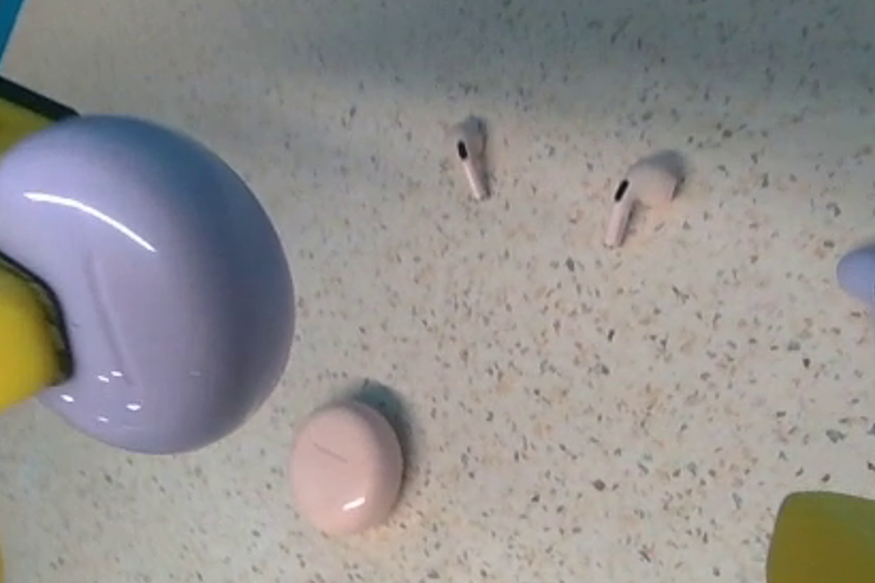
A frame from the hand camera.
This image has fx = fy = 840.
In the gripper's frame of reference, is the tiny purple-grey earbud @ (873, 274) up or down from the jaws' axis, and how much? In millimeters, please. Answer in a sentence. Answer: The up/down move of the end effector in its own frame that lines it up with the tiny purple-grey earbud @ (873, 274) is 38 millimeters down.
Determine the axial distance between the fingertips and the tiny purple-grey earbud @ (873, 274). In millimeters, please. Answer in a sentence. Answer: The fingertips would draw even with the tiny purple-grey earbud @ (873, 274) after a forward move of 125 millimeters.
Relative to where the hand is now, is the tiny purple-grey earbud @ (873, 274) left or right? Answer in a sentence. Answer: In this image, the tiny purple-grey earbud @ (873, 274) sits on the gripper's right.
